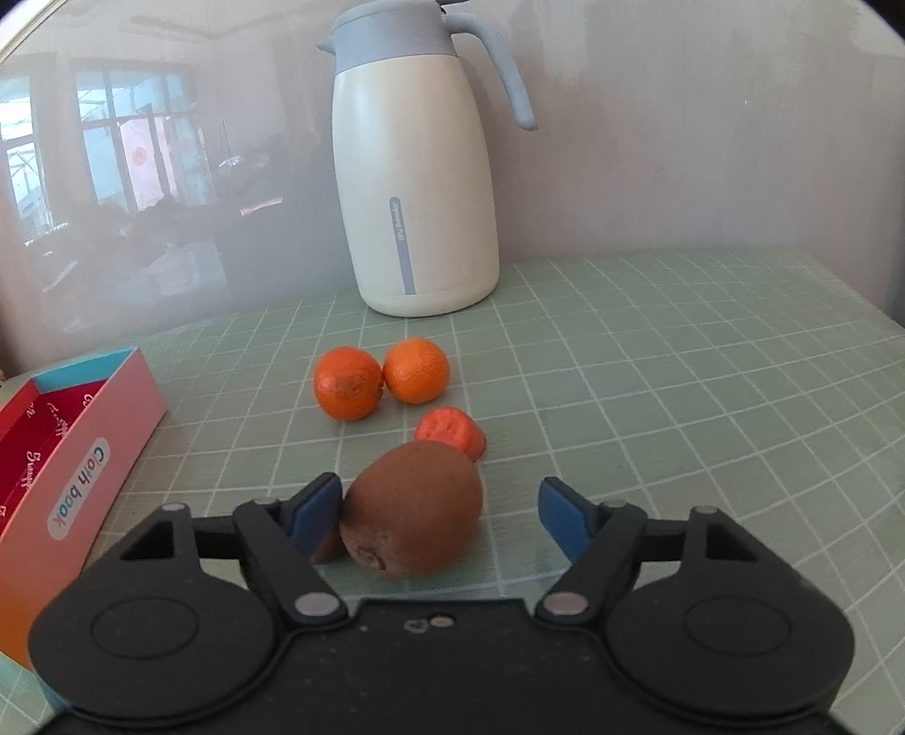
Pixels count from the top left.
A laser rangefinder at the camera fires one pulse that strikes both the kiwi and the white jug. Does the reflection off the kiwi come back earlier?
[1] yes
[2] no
1
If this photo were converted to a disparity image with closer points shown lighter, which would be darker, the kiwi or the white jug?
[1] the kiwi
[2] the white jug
2
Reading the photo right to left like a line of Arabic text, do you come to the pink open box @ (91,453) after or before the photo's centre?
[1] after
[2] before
1
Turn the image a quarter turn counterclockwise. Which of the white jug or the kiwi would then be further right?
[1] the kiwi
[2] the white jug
1
